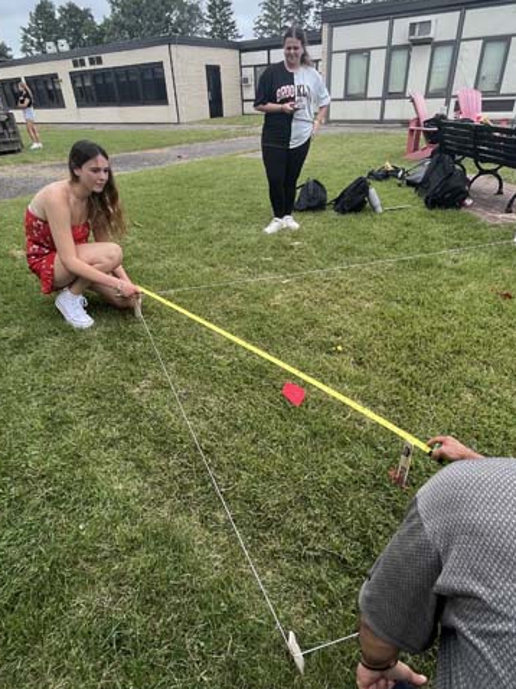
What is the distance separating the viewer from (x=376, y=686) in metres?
1.10

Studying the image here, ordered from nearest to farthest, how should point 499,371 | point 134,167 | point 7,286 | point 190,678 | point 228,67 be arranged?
point 190,678
point 499,371
point 7,286
point 134,167
point 228,67

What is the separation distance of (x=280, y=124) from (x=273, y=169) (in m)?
0.41

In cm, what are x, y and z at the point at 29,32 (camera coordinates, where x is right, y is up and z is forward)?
(-2996, 4091, 5891)

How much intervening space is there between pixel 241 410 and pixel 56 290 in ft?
5.49

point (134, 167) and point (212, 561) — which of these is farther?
point (134, 167)

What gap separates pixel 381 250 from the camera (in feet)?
13.4

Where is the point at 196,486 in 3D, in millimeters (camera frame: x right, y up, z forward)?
(-244, -564, 1837)

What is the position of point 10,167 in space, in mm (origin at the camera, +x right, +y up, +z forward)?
(-5219, 3728, 9569)

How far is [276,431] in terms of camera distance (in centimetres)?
207

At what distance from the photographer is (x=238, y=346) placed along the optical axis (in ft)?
8.98

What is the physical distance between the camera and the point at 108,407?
2.28 metres

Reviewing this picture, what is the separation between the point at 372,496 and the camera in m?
1.75

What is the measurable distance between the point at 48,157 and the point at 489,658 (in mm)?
12530

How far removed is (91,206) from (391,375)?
84.6 inches

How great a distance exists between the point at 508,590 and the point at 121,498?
149cm

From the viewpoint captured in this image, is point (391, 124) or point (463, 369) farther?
point (391, 124)

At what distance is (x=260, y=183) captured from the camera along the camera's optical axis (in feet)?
22.4

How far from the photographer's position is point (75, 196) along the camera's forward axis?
276cm

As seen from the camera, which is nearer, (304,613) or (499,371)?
(304,613)

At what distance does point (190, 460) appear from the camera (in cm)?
196

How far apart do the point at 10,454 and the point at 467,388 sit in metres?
2.15

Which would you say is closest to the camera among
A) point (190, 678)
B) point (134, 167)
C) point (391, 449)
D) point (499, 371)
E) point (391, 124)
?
point (190, 678)
